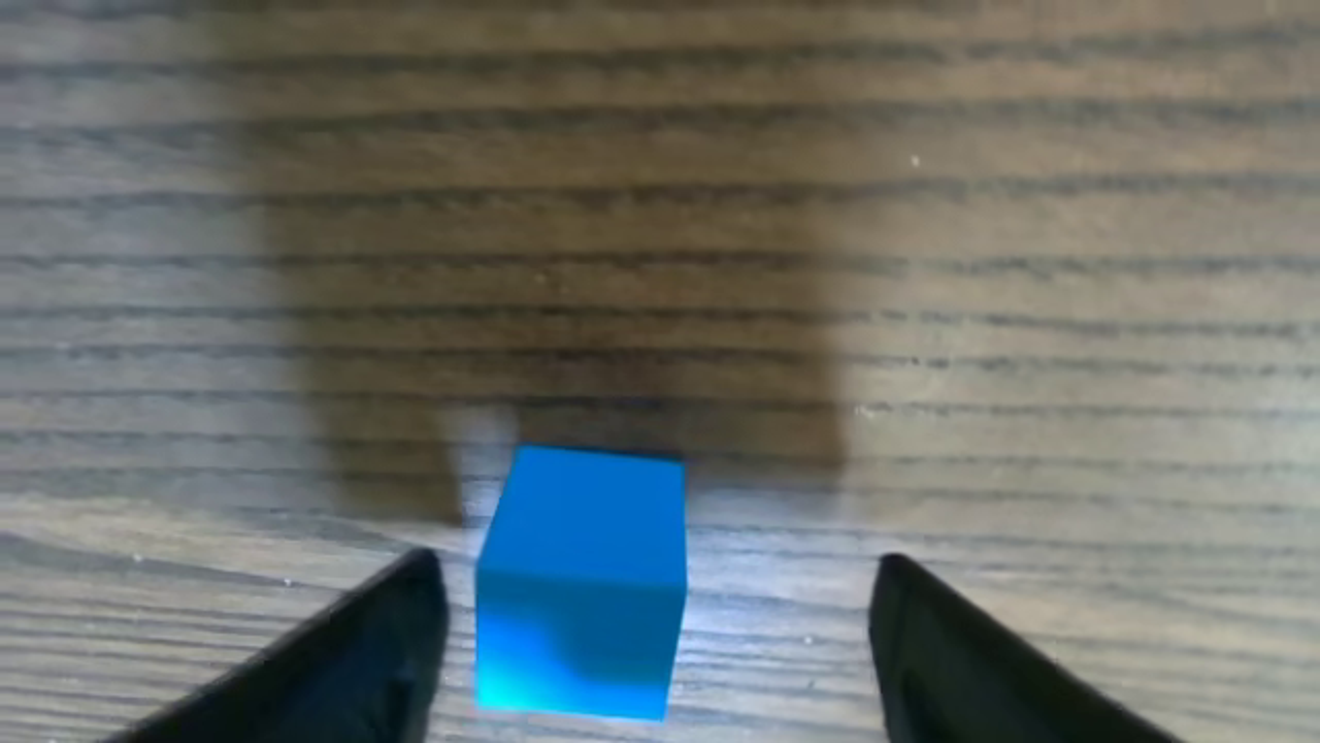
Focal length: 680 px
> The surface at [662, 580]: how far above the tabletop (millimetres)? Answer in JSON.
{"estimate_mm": 29}
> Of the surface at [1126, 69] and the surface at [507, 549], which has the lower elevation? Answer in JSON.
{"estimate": "surface at [1126, 69]"}
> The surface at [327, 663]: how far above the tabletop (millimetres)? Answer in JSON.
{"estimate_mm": 44}
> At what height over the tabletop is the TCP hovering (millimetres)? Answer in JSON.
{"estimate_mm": 16}
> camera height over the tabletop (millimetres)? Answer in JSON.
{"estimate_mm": 93}
